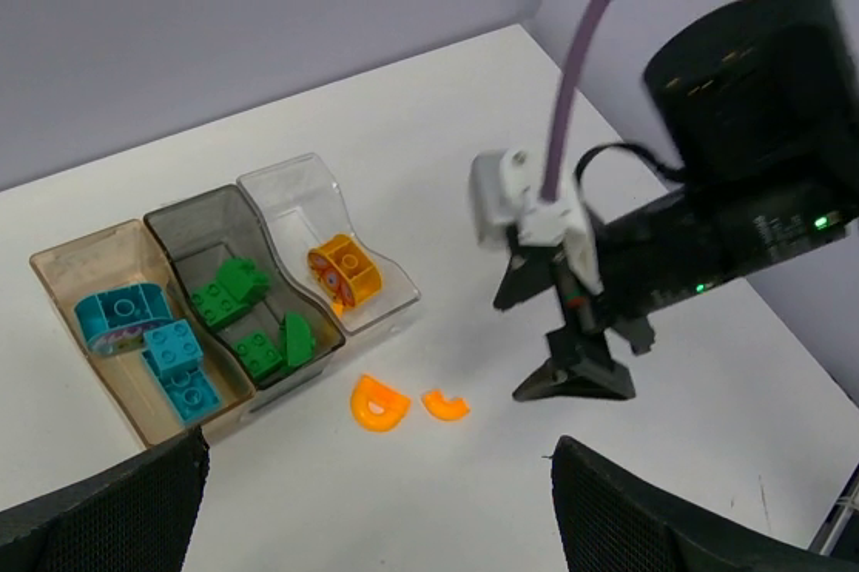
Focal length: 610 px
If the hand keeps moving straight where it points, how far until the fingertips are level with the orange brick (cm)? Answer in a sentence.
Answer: Projected onto the approach axis, the distance from the fingertips to the orange brick comes to 31.3 cm.
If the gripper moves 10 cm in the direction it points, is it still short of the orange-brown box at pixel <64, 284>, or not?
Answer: Yes.
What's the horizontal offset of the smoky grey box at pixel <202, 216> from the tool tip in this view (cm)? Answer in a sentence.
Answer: The off-center distance of the smoky grey box at pixel <202, 216> from the gripper centerline is 15.7 cm to the left.
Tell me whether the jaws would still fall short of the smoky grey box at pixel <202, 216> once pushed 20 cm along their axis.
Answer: Yes.
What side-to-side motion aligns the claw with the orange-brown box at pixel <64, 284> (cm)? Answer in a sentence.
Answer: The side-to-side move that centers the gripper on the orange-brown box at pixel <64, 284> is 24.3 cm to the left.
